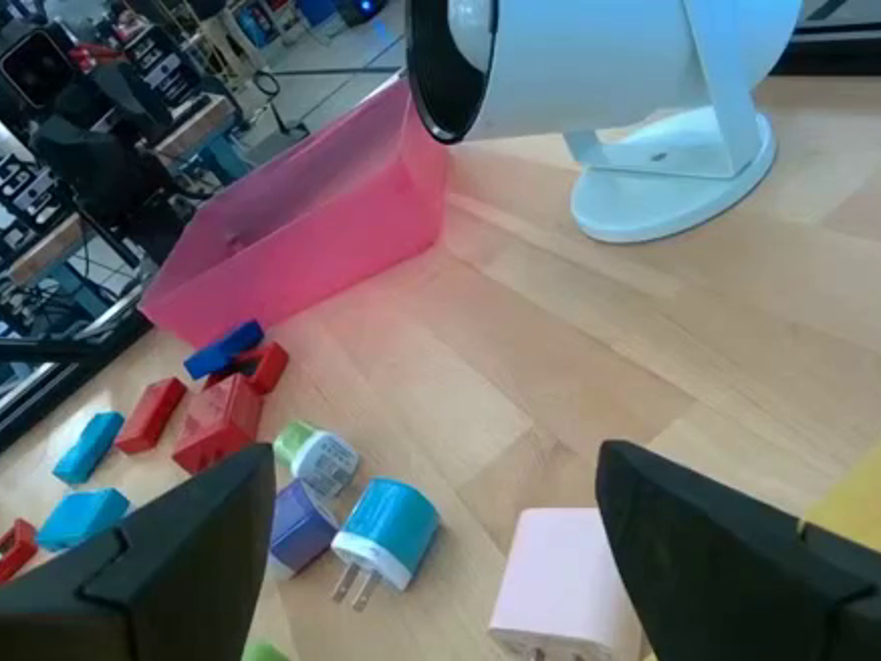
remaining gripper advance to the blue charger @ (x=382, y=541)? -> 0.115 metres.
Compared with the jaws, is the pink plug block @ (x=561, y=613) on the left or the right? -> Right.
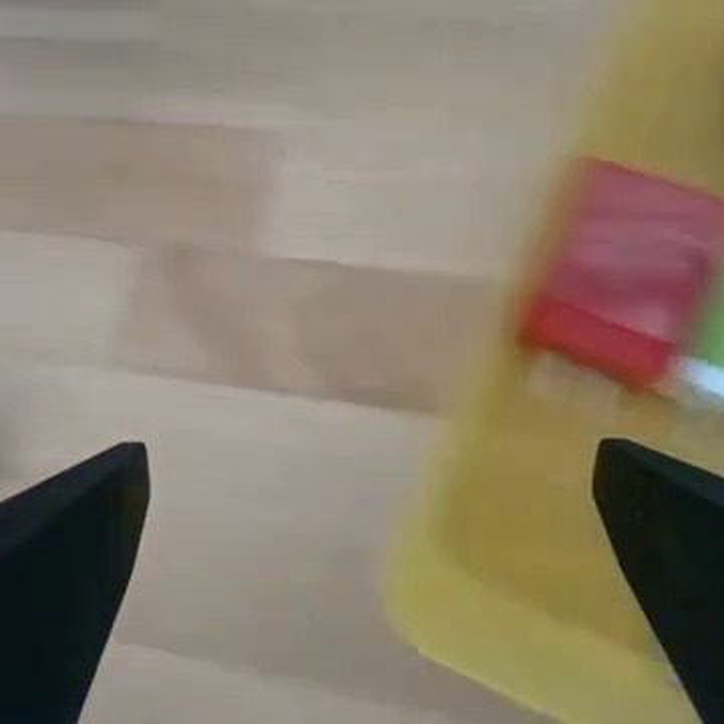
remaining gripper advance to the red plug block @ (x=614, y=312)? -> 0.078 metres.
Compared with the jaws, is the red plug block @ (x=614, y=312) on the left or the right? -> Right.
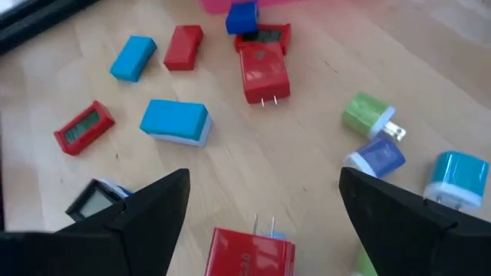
remaining gripper advance to the red plug block @ (x=186, y=38)? -> 0.235 metres.
Compared with the jaws, is the red plug block @ (x=186, y=38) on the left or the right? -> Left.
